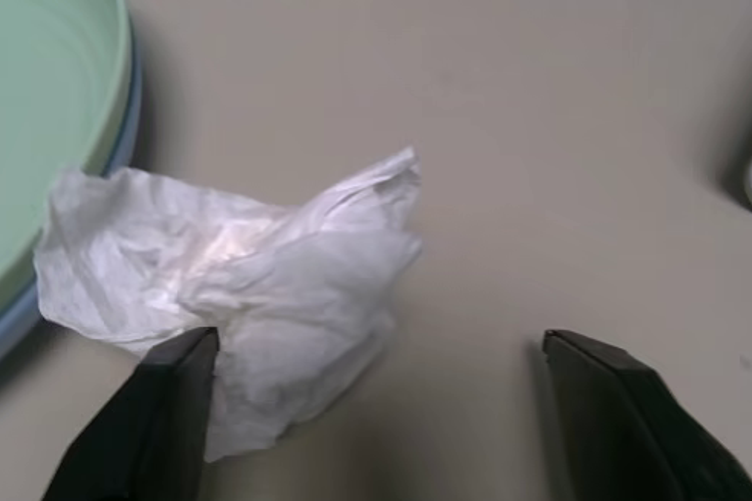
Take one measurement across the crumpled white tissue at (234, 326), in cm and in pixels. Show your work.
Actual size ≈ 5.5 cm
Opposite edges: (225, 192), (243, 453)
Size in pixels = sqrt((243 - 225)^2 + (453 - 192)^2) = 262 px
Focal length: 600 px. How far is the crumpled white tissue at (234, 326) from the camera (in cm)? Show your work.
Depth = focal length * actual size / size in pixels = 600 * 5.5 / 262 = 12.6 cm
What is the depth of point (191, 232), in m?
0.125
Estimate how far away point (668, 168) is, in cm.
15.1
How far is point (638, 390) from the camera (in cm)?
9.0
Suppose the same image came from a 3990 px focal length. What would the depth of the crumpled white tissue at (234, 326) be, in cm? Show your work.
Depth = focal length * actual size / size in pixels = 3990 * 5.5 / 262 = 83.8 cm
